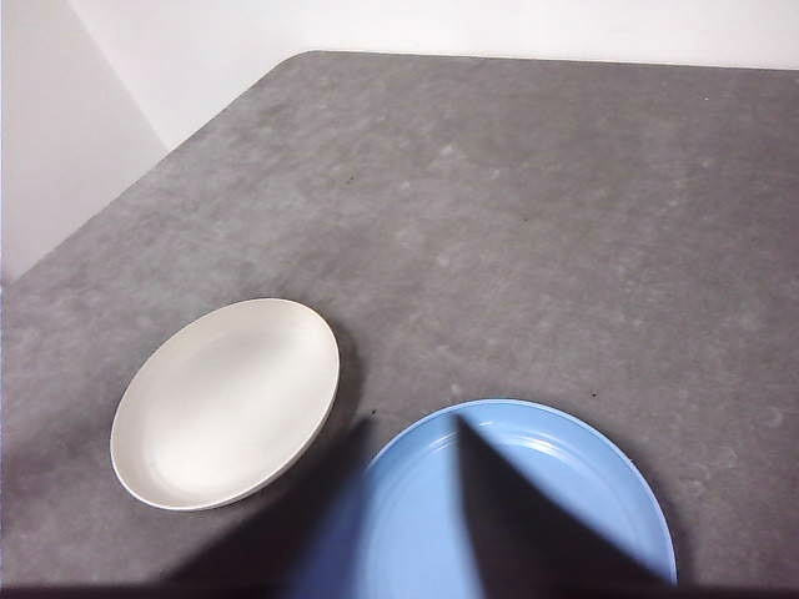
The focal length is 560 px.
You point straight at the blue plate near column 584, row 477 after moving 112 millimeters right and 166 millimeters down.
Aligning the TCP with the white plate near column 227, row 399 requires a shift to the left.
Looking down the gripper's axis, the fingertips are behind the blue plate near column 584, row 477 by 191 millimeters.
